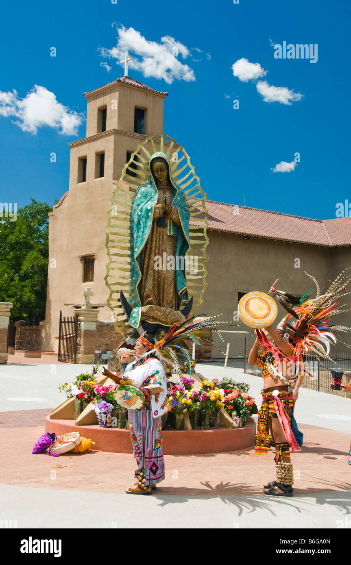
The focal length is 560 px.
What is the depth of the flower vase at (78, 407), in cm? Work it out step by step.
Opposite edges: (75, 398), (76, 420)
Actual size ≈ 34.4 cm
Size in the image = √((76 - 75)² + (420 - 398)²) = 22 px
Distance from the camera = focal length · actual size / size in the image = 560 · 34.4 / 22 = 875.6 cm
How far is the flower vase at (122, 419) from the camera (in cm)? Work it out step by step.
Opposite edges: (122, 407), (122, 429)
Actual size ≈ 30.6 cm
Size in the image = 429 - 407 = 22 px
Distance from the camera = focal length · actual size / size in the image = 560 · 30.6 / 22 = 778.9 cm
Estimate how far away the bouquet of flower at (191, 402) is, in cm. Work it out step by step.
Opposite edges: (191, 389), (191, 412)
Actual size ≈ 34.1 cm
Size in the image = 412 - 389 = 23 px
Distance from the camera = focal length · actual size / size in the image = 560 · 34.1 / 23 = 830.3 cm
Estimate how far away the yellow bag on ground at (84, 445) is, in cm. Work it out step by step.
Opposite edges: (70, 451), (94, 442)
Actual size ≈ 36.0 cm
Size in the image = √((94 - 70)² + (451 - 442)²) = 26 px
Distance from the camera = focal length · actual size / size in the image = 560 · 36.0 / 26 = 775.4 cm
